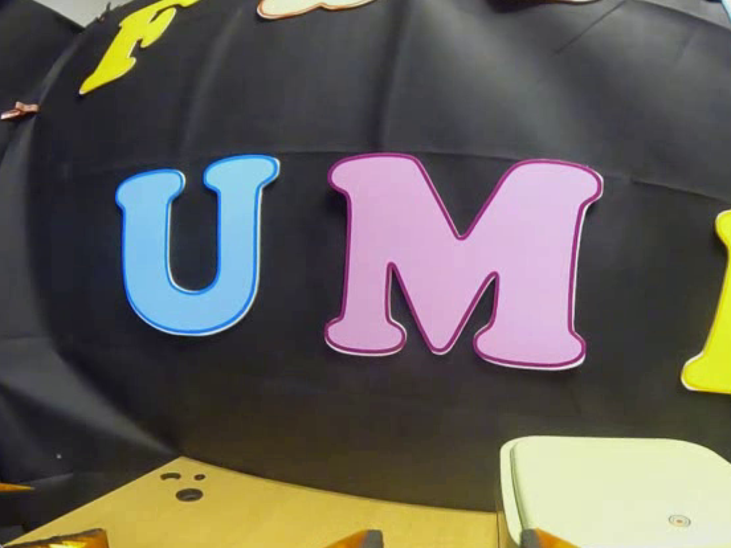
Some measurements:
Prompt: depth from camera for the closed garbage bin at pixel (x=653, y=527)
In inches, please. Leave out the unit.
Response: 5.9

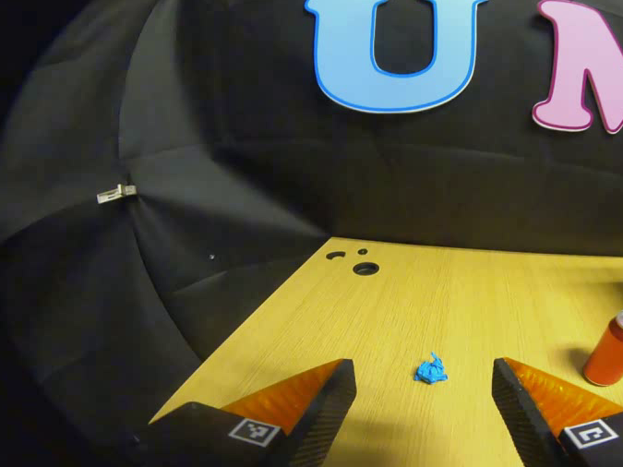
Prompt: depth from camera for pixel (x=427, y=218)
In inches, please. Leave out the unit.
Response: 22.3

